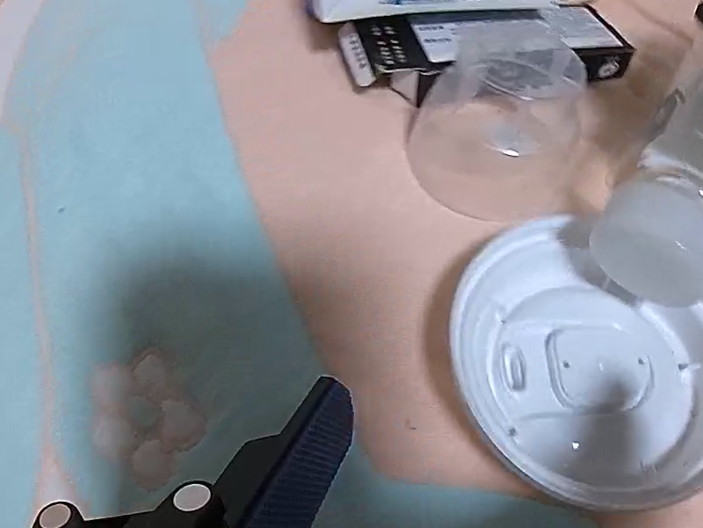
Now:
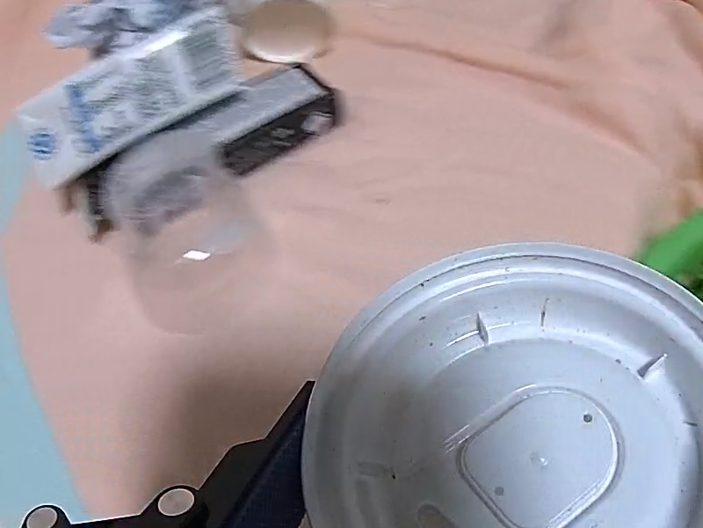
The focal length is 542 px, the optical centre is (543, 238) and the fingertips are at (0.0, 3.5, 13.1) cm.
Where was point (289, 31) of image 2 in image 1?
out of view
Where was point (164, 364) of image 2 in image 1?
[441, 242]
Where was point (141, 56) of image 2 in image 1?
out of view
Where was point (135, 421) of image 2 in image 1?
[395, 289]
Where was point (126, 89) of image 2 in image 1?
out of view
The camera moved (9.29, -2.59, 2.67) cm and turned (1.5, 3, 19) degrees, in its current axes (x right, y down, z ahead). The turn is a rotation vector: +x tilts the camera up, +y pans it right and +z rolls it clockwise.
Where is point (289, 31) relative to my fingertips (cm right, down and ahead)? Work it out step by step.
Same point in image 1: out of view, so can't triangulate
Depth ~ 25.8 cm
Right of the camera ~ -13.9 cm
Down from the camera ~ -11.3 cm
Offset = (right, down, depth) - fingertips = (-13.9, -11.3, 25.8) - (0.0, 3.5, 13.1) = (-13.9, -14.8, 12.7) cm
Between the fingers? no
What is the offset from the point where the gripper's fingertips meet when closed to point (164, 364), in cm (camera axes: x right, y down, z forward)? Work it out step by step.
Same point in image 1: (441, 242)
Lens distortion: too large to triangulate
Depth ~ 15.1 cm
Right of the camera ~ -13.2 cm
Down from the camera ~ 4.4 cm
Offset = (right, down, depth) - fingertips = (-13.2, 4.4, 15.1) - (0.0, 3.5, 13.1) = (-13.2, 0.9, 2.0) cm
Between the fingers? no
